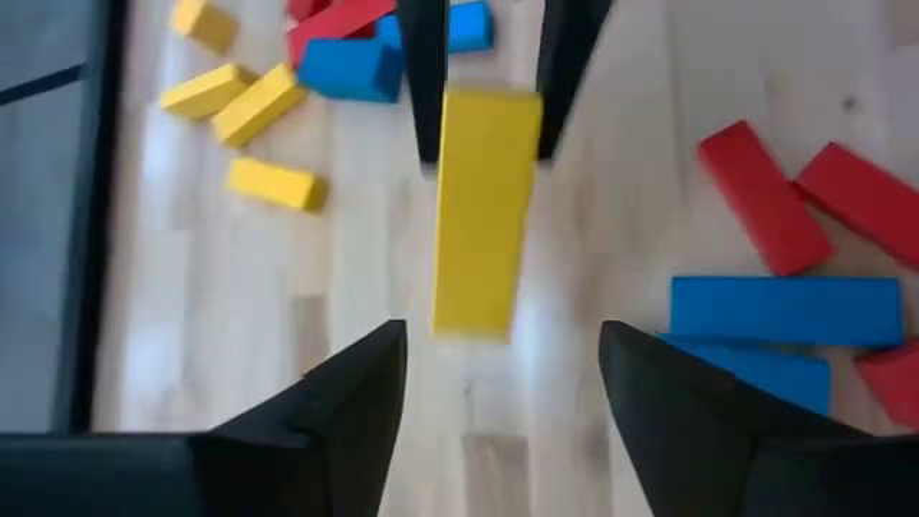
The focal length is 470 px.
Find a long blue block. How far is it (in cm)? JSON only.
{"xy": [822, 310], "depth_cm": 20.4}
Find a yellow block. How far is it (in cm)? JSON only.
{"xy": [493, 119], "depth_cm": 11.8}
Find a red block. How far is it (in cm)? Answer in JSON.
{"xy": [786, 234], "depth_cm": 21.3}
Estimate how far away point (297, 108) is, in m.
0.341
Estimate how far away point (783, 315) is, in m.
0.209
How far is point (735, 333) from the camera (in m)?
0.215
